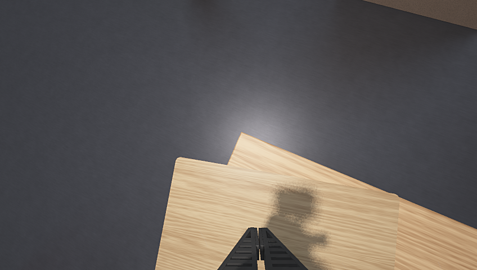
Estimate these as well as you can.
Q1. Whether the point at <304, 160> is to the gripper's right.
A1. Yes.

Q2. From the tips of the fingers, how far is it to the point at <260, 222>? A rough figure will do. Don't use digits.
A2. Two hundred thirty-nine millimetres.

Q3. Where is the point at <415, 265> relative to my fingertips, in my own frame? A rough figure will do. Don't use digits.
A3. Two hundred eighty-five millimetres right, one hundred fifty-eight millimetres down, one hundred seventy-two millimetres forward.

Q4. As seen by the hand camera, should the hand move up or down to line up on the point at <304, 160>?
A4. Up.

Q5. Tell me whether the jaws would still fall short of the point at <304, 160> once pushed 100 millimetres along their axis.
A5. Yes.

